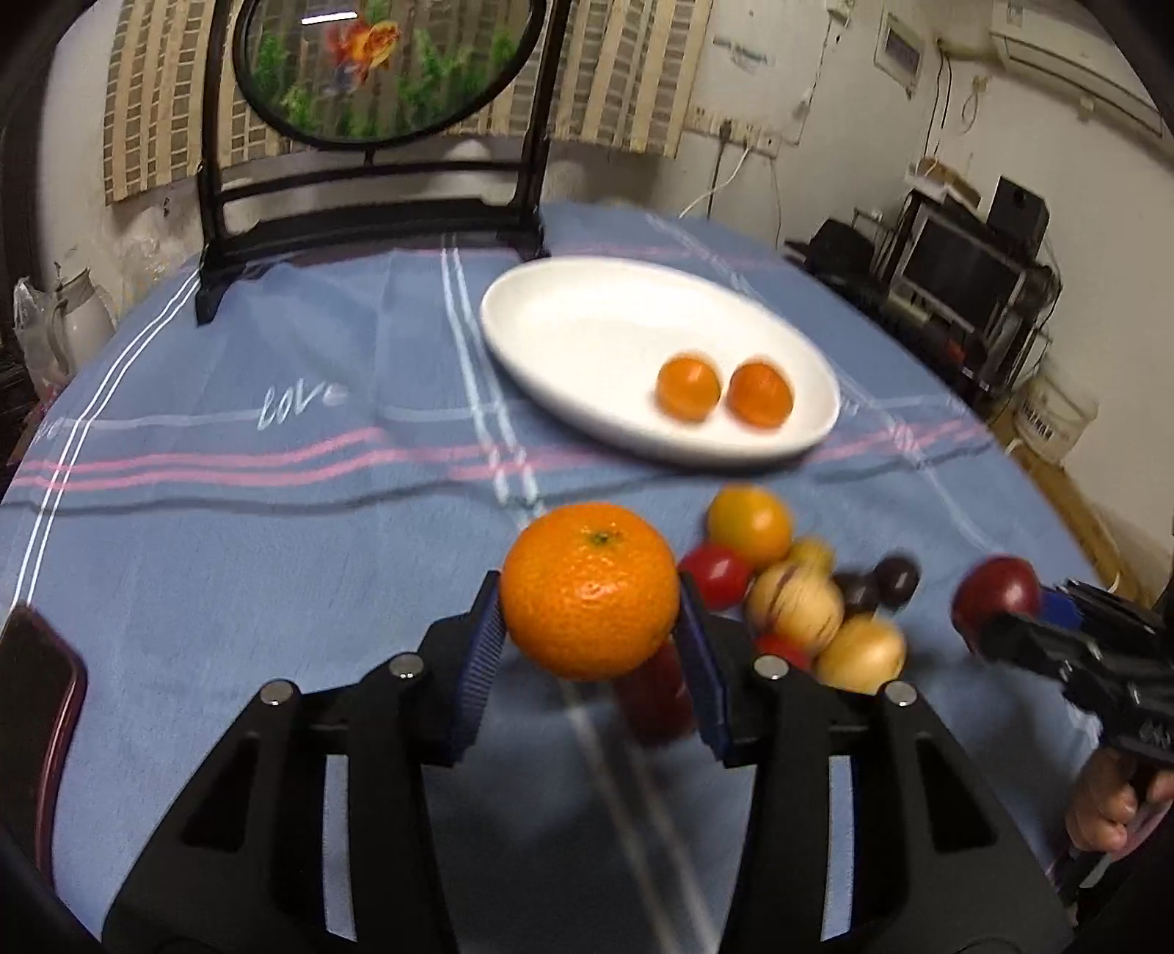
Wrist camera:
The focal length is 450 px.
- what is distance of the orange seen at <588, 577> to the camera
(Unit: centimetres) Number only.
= 9.6
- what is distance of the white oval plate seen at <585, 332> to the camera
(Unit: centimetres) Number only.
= 32.4
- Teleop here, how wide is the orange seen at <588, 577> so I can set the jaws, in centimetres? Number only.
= 4.2
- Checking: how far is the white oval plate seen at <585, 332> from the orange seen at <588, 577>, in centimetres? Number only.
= 25.9
